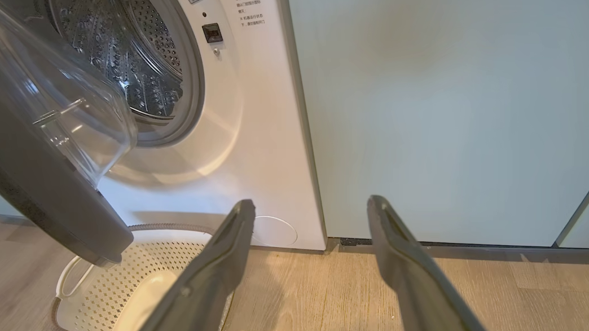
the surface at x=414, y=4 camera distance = 28.1 cm
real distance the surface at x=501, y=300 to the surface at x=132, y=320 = 75.0 cm
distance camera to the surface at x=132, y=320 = 59.2 cm
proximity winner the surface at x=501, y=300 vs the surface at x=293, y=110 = The surface at x=293, y=110
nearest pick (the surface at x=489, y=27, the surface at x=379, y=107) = The surface at x=489, y=27
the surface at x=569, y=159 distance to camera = 35.3 cm
